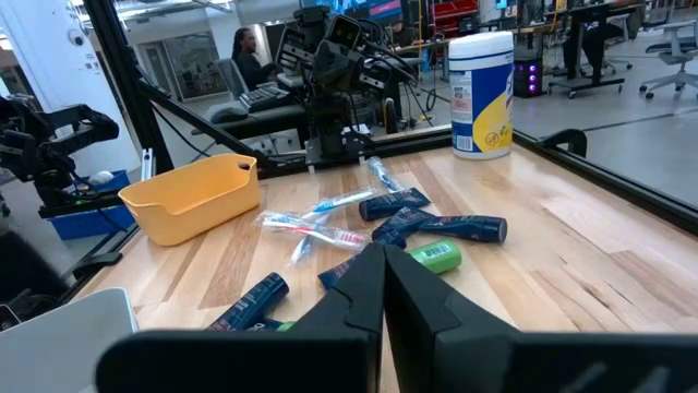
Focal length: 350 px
Checking: how far is the spot at pixel (569, 169) from my camera right now?
Answer:
55.5 centimeters
What is the depth value of the spot at pixel (211, 370)?
Answer:
3.6 centimeters
How far apart, point to point, are the spot at pixel (569, 169) and the spot at pixel (434, 282)?
Answer:
58.2 centimeters
between the spot at pixel (303, 294) and the spot at pixel (434, 282) which is further from camera
Answer:
the spot at pixel (303, 294)
